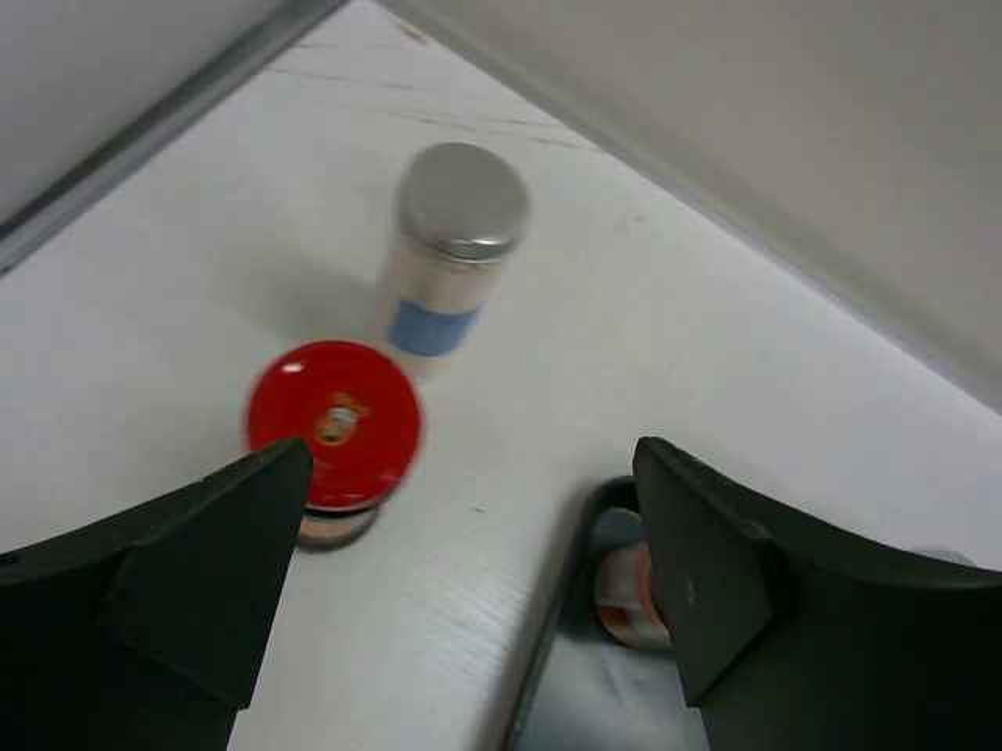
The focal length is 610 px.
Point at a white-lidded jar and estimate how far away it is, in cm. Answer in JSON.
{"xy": [461, 199], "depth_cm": 26.5}
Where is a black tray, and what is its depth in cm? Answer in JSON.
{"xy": [597, 695], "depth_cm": 34.7}
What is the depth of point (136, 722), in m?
0.079
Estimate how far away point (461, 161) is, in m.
0.272
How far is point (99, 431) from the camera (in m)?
0.324
